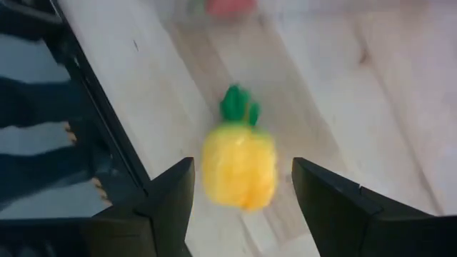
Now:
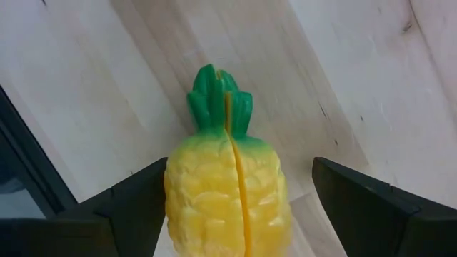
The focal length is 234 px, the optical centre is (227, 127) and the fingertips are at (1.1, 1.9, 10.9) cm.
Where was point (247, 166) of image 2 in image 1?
[256, 148]
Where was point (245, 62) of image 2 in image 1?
[257, 82]
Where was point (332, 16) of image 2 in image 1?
[313, 52]
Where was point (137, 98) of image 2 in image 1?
[187, 102]
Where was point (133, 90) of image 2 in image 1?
[184, 97]
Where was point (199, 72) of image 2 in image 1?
[229, 89]
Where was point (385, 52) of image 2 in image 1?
[350, 76]
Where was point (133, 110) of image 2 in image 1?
[184, 110]
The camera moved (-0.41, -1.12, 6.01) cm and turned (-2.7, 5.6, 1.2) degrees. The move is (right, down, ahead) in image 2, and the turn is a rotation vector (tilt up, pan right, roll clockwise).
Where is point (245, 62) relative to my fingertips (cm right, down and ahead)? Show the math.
In image 1: (257, 82)
Lens distortion: small, but the point shifts too little to triangulate reliably
Estimated depth ≈ 10.7 cm
Right of the camera = (x − centre x) × depth / focal length = (245 − 227) × 10.7 / 234 = 0.8 cm
Down from the camera = (y − centre y) × depth / focal length = (62 − 127) × 10.7 / 234 = -3.0 cm
From the fingertips = (right, down, depth) − fingertips = (0.8, -3.0, 10.7) − (1.1, 1.9, 10.9) = (-0.3, -4.9, -0.2) cm
If I closed now, would that point be between the fingertips? no
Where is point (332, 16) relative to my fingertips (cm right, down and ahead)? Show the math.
In image 1: (313, 52)
Lens distortion: small
With the camera's turn undone = (313, 52) rotated by (2.7, -5.6, -1.2) degrees = (287, 41)
Disparity in x = 287 − 332 = -45 px
Pixels from centre = 287 − 227 = 60 px
Depth = (focal length × move right − pixels from centre × move ahead) / disparity = (234 × (-0.41) − 60 × 6.01) / (-45) = (-95.94 − 360.6) / (-45) = -456.54 / (-45) = 10.1 cm
Right of the camera = (x − centre x) × depth / focal length = (332 − 227) × 10.1 / 234 = 4.5 cm
Down from the camera = (y − centre y) × depth / focal length = (16 − 127) × 10.1 / 234 = -4.8 cm
From the fingertips = (right, down, depth) − fingertips = (4.5, -4.8, 10.1) − (1.1, 1.9, 10.9) = (3.4, -6.7, -0.8) cm
If I closed now, would that point be between the fingertips? no
